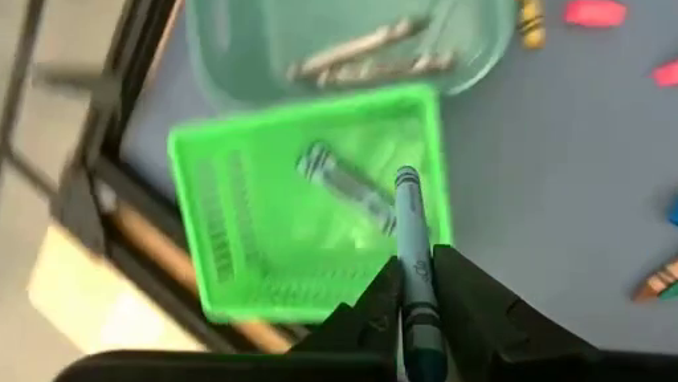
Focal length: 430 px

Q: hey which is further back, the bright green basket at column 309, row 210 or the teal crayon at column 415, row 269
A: the bright green basket
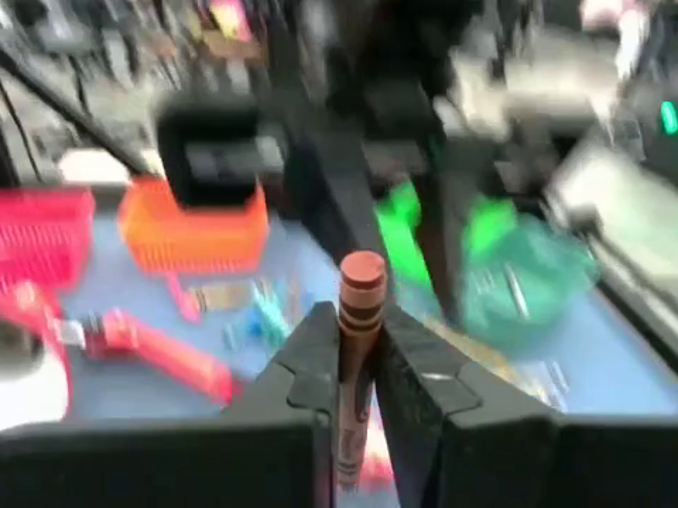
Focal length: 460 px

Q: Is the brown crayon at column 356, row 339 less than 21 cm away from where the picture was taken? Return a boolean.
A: true
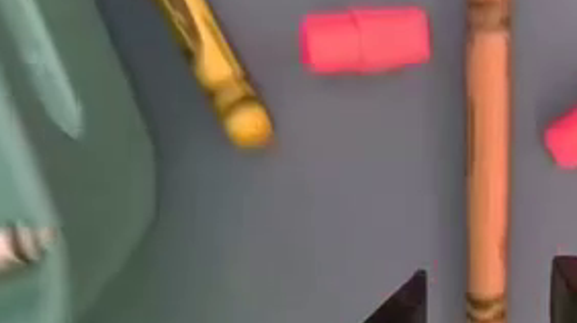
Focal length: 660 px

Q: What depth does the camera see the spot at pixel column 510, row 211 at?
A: 13.6 cm
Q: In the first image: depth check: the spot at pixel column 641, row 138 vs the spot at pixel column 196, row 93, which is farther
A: the spot at pixel column 196, row 93
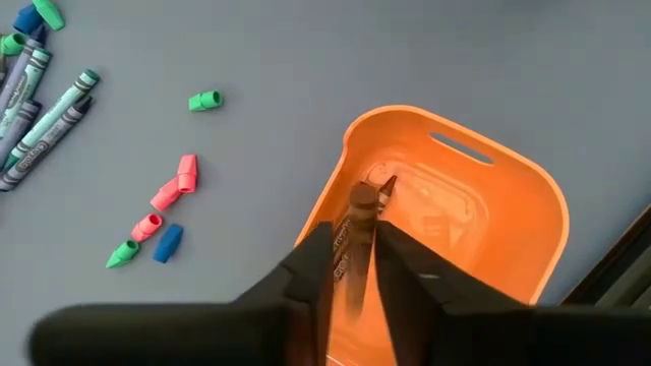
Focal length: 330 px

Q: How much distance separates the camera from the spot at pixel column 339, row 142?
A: 20.6 cm
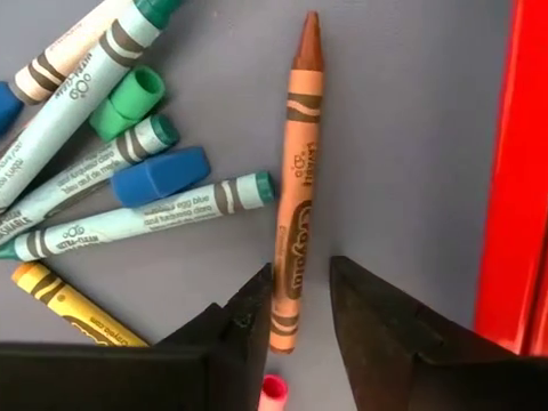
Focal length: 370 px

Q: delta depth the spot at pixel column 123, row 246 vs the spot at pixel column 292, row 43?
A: 2.2 cm
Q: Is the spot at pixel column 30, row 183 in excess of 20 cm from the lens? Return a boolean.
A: false
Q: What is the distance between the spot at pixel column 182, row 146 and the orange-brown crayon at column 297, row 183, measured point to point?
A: 3.3 cm
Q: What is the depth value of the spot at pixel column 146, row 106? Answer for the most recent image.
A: 8.8 cm
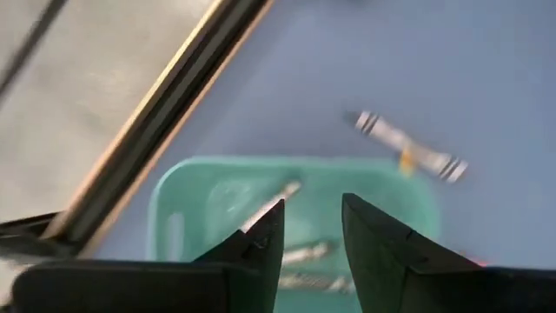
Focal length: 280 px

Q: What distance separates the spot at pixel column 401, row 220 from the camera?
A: 19.3 cm
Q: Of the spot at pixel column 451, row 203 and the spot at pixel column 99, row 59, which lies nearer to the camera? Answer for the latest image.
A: the spot at pixel column 451, row 203
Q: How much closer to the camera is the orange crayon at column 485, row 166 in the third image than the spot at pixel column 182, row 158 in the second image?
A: 4.9 cm
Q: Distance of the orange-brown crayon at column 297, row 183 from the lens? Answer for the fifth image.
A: 9.2 cm
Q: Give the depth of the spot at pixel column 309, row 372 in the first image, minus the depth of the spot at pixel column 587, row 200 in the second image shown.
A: -279.2 cm
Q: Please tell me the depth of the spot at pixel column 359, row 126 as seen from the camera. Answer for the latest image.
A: 20.1 cm
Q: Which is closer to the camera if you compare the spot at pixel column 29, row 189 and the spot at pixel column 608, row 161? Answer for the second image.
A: the spot at pixel column 29, row 189
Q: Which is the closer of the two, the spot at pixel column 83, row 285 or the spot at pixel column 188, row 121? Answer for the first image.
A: the spot at pixel column 188, row 121
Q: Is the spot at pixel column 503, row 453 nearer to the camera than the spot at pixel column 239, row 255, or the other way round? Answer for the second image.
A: the spot at pixel column 503, row 453
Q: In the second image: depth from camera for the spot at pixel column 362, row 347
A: 9.4 cm
